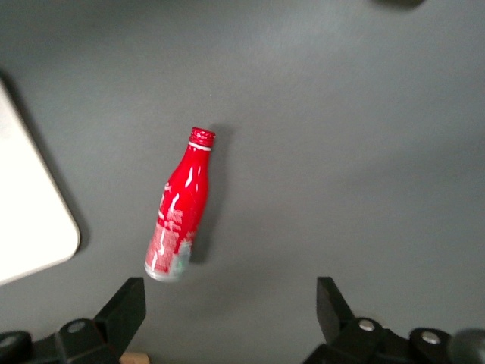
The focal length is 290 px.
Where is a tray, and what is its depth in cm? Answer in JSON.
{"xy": [26, 220], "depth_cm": 37.9}
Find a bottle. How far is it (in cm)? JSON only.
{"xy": [181, 208], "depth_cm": 31.9}
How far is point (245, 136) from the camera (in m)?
0.354
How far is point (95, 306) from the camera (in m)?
0.402
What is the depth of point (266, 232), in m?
0.374
